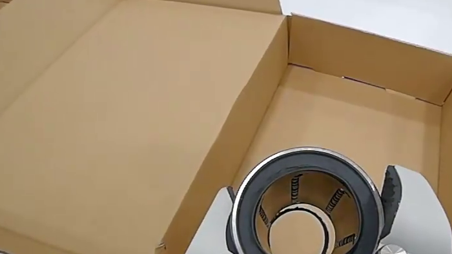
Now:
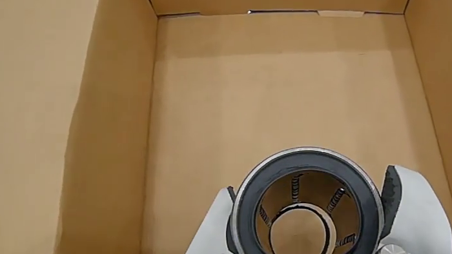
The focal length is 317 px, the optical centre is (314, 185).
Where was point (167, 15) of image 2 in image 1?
[293, 64]
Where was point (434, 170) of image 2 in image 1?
hidden
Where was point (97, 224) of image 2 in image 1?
[225, 151]
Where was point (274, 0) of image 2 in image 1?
[360, 74]
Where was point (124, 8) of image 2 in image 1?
[276, 53]
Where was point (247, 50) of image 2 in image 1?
[333, 97]
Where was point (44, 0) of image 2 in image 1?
[240, 35]
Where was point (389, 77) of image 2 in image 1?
[418, 139]
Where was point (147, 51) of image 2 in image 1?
[276, 80]
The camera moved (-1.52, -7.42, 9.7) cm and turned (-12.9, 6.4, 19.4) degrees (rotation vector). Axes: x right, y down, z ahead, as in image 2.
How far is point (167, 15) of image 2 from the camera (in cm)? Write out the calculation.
Match in image 1: (293, 64)
Lens distortion: small
Without the rotation = (293, 64) rotated by (12.9, -6.4, -19.4) degrees = (195, -7)
Disparity in x = 195 - 167 = 28 px
Pixels from centre = 195 - 314 = -119 px
Depth = (focal length · move right - pixels from centre · move ahead) / disparity = (317 · (-1.52) - (-119) · 9.7) / 28 = (-481.84 - (-1154.3)) / 28 = 672.46 / 28 = 24.0 cm
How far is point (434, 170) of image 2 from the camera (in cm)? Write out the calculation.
Match in image 1: hidden, so can't triangulate
Estimated depth ≈ 21.8 cm
